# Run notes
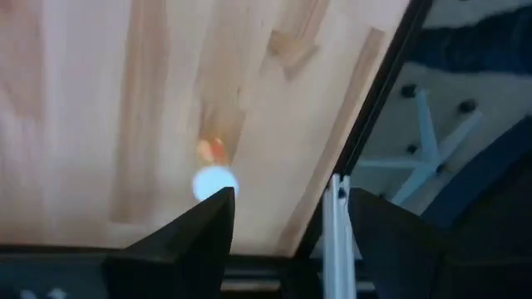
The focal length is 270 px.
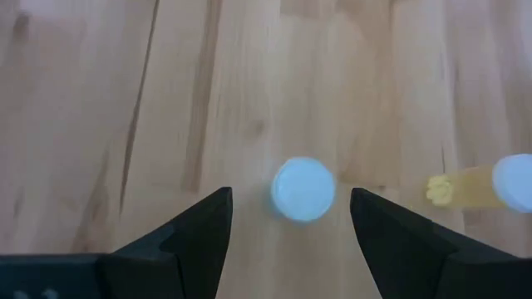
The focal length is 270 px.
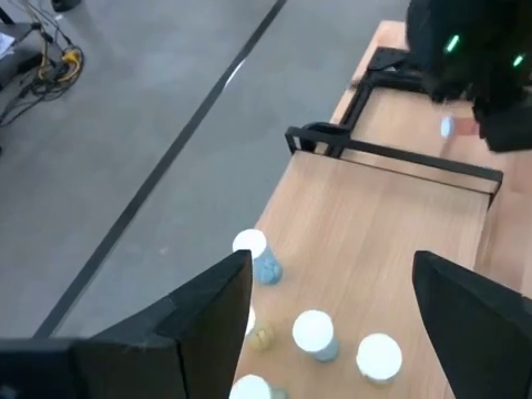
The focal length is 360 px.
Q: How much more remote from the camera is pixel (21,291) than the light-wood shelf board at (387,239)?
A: 135.0 centimeters
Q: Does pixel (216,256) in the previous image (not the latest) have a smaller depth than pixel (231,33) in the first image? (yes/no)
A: Yes
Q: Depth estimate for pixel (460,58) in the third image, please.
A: 31.3 centimeters
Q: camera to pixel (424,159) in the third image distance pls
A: 30.0 centimeters
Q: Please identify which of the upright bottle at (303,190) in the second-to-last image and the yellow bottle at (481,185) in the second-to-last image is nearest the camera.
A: The upright bottle
